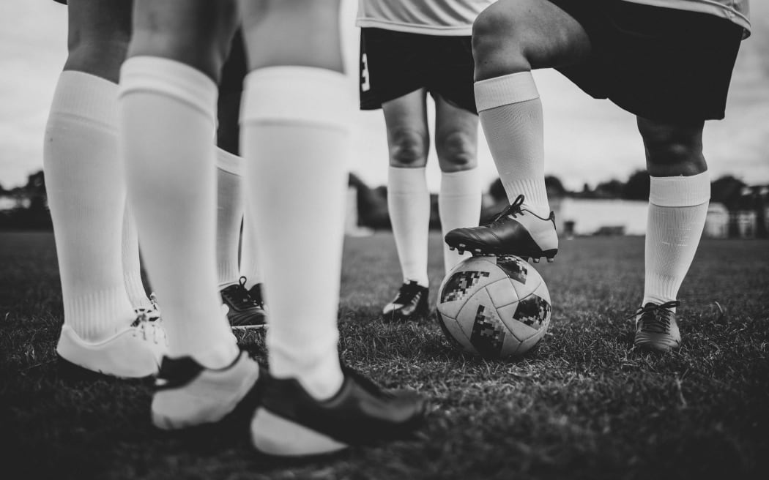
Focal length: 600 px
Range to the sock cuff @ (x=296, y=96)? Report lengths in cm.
65.4 centimeters
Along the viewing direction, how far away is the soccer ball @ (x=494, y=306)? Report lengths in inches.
44.0 inches
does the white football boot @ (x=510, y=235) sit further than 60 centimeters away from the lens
Yes
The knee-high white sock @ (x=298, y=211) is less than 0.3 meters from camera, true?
No
